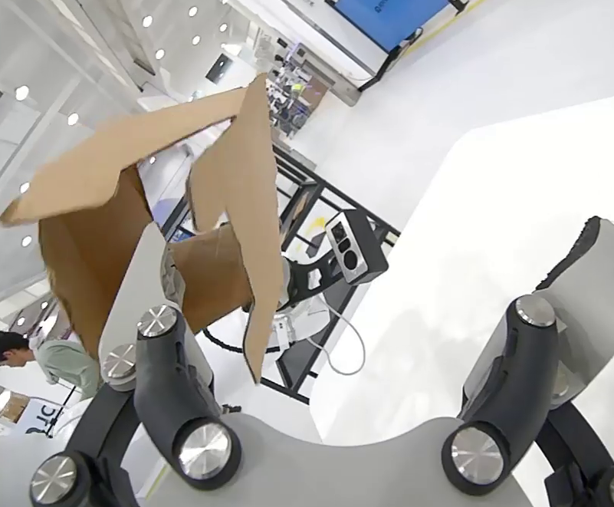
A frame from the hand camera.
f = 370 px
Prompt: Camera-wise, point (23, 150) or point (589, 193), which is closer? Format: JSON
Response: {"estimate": "point (589, 193)"}

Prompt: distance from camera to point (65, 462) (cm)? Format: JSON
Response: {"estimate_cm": 7.8}

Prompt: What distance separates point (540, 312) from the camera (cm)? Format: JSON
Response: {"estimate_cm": 7.7}

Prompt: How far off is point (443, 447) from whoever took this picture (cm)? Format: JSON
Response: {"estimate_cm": 6.3}

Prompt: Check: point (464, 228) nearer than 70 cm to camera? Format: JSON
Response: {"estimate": true}

